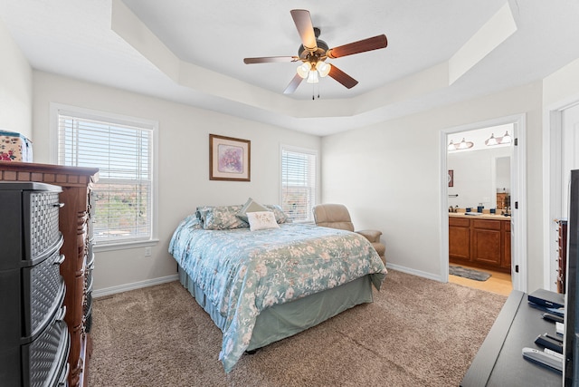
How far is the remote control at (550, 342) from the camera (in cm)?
93.8
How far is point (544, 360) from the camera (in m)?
0.85
